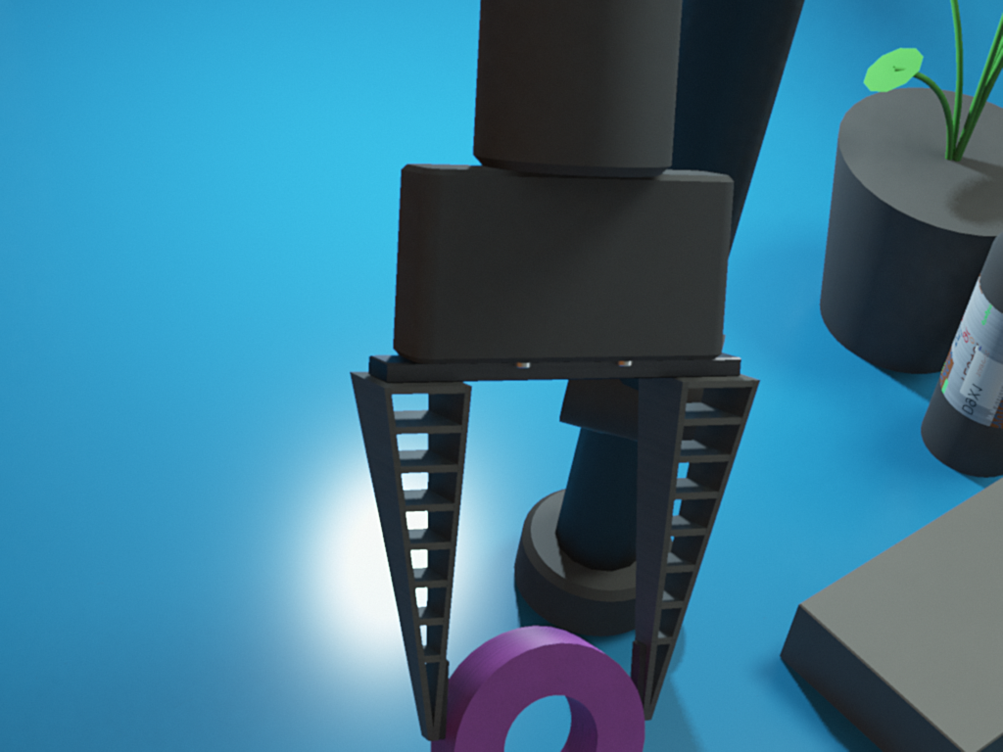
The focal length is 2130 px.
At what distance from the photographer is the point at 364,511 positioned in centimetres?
113.1

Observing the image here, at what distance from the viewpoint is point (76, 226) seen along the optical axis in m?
1.265

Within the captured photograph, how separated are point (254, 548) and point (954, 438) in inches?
15.95

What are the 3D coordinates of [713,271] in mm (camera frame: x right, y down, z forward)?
(65, -32, 648)

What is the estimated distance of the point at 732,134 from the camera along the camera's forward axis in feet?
2.797

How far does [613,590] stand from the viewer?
42.09 inches

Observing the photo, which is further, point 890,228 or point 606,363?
point 890,228

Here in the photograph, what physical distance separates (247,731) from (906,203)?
473mm

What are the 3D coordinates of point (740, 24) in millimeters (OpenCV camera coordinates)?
(90, -133, 805)

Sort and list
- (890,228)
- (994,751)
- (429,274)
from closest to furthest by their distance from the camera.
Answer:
(429,274) < (994,751) < (890,228)

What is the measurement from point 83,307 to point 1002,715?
553 millimetres

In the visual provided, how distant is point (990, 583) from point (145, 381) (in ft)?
1.537

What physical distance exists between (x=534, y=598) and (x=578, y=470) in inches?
3.22

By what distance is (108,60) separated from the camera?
1390 mm

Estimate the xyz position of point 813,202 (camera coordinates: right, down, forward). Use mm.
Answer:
(204, -114, 1392)

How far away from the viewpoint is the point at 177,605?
41.93 inches

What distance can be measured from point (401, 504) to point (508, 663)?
6.4cm

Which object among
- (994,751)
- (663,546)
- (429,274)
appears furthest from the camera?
(994,751)

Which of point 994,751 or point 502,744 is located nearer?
point 502,744

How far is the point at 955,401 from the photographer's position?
120.0 cm

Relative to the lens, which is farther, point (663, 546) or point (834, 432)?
point (834, 432)

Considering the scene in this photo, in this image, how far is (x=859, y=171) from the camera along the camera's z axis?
1.208m

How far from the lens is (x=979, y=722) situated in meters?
1.032
